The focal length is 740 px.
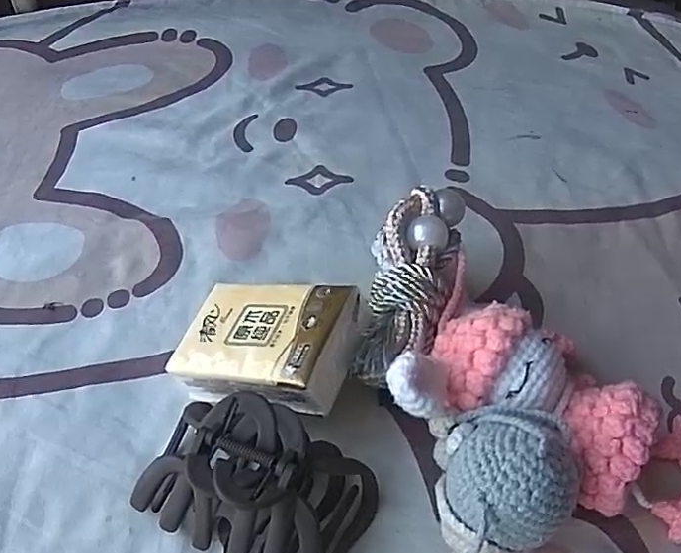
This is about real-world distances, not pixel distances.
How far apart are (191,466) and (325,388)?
0.207 feet

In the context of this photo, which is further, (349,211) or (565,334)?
(349,211)

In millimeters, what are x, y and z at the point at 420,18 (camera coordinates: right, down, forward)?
(67, -205, 557)

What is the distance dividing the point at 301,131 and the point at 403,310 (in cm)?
17.8

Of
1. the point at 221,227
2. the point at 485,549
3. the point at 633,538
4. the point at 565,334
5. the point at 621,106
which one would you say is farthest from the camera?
the point at 621,106

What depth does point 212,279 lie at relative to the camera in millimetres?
371

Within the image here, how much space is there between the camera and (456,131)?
463 mm

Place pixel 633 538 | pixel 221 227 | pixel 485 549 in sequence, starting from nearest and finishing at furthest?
pixel 485 549
pixel 633 538
pixel 221 227

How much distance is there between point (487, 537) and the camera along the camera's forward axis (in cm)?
25.1

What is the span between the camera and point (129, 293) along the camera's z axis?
36.4 centimetres

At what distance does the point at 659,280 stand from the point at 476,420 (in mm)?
179

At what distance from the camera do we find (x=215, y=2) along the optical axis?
560 millimetres

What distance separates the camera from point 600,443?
0.894ft

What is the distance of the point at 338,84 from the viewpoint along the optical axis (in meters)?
0.493

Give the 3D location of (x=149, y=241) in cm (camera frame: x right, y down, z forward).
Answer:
(-10.1, -2.0, 38.7)

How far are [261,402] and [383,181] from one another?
0.636 ft

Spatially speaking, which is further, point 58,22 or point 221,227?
point 58,22

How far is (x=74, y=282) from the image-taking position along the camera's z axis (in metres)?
0.371

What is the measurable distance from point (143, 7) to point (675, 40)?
1.466ft

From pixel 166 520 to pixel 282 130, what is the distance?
26.5cm

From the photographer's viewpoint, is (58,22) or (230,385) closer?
(230,385)

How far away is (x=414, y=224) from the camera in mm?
333

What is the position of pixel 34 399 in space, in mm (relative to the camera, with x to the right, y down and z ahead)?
(-144, 55, 323)
